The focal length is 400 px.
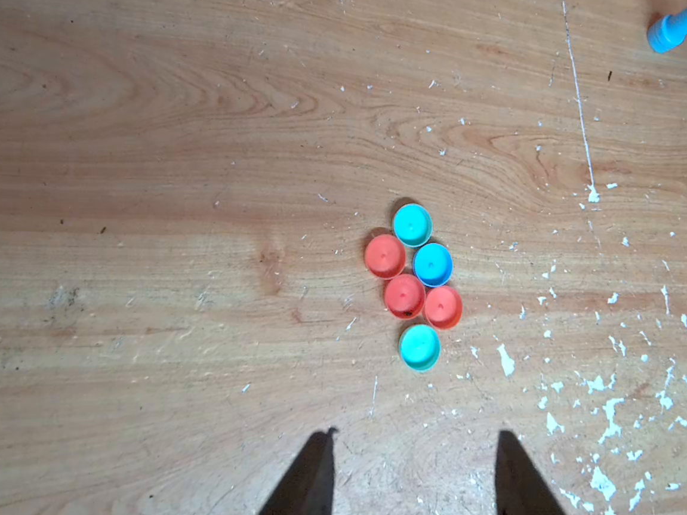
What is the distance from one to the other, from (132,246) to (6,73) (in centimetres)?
10.7

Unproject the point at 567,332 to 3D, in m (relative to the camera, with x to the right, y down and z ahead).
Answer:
(0.163, 0.051, 0.274)

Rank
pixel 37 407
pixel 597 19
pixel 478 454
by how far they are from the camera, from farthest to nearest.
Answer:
1. pixel 597 19
2. pixel 478 454
3. pixel 37 407

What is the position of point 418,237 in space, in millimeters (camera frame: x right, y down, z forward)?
(51, -13, 261)

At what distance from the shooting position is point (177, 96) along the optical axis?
0.25 m

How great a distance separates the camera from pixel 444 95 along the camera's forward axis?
27.3cm

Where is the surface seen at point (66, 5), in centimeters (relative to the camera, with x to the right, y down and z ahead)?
(-15.3, -13.3, 24.4)

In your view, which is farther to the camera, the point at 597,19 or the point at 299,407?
the point at 597,19

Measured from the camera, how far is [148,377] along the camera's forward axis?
0.782 ft

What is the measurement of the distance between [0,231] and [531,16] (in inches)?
14.30

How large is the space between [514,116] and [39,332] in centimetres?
31.3

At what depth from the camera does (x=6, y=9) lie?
0.789ft

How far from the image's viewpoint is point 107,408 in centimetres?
23.5

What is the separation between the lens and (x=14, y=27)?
24.0 cm

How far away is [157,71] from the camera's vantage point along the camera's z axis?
24.8 cm

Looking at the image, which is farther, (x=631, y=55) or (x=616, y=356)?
(x=631, y=55)

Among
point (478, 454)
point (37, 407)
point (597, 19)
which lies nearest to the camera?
point (37, 407)

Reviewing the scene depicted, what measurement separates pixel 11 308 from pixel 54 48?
13.2 cm

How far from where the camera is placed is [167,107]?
0.814ft

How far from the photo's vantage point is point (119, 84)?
0.805 feet

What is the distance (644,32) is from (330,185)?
0.31 metres

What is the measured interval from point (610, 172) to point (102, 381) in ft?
1.18

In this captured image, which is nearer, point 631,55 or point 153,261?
point 153,261
